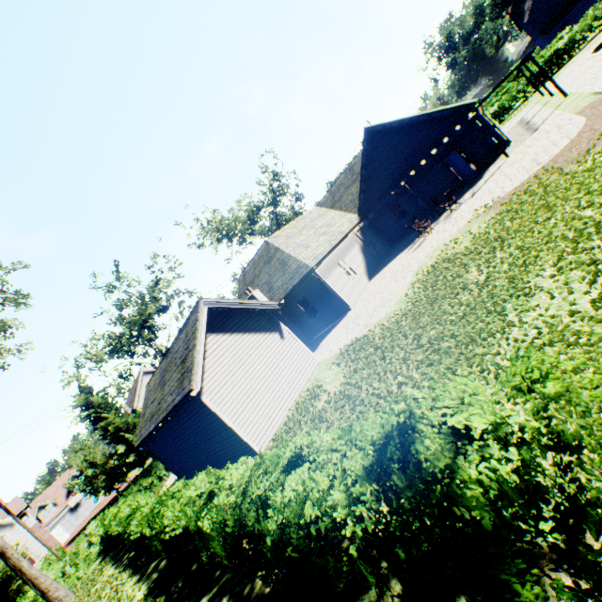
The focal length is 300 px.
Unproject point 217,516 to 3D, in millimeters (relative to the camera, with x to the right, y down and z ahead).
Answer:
(-1400, 3631, 5062)

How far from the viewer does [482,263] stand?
28.5 feet

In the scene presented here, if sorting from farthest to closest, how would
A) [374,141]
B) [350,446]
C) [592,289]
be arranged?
1. [374,141]
2. [592,289]
3. [350,446]

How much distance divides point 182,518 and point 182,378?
227 inches

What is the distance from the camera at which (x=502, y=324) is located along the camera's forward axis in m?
5.80

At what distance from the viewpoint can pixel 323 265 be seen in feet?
61.5

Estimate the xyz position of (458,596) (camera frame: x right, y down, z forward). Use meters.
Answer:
(1.59, 2.98, 3.03)

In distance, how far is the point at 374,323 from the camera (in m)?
12.4

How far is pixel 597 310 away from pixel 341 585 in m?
5.21

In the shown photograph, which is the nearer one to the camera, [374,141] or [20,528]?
[374,141]

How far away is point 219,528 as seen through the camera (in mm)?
4980

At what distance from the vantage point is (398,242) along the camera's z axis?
79.4 ft

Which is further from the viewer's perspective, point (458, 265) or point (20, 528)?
point (20, 528)

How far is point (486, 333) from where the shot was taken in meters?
5.96

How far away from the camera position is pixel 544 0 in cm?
4956

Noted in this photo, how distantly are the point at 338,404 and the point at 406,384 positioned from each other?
266cm

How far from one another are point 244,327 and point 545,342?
1059cm

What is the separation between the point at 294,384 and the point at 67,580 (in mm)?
22371

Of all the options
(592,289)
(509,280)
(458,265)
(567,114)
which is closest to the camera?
(592,289)

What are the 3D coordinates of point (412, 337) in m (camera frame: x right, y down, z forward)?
(3.14, 1.02, 8.49)

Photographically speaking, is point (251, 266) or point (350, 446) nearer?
point (350, 446)

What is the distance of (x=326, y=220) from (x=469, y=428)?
988 inches

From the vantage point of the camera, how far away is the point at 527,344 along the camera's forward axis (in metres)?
4.93
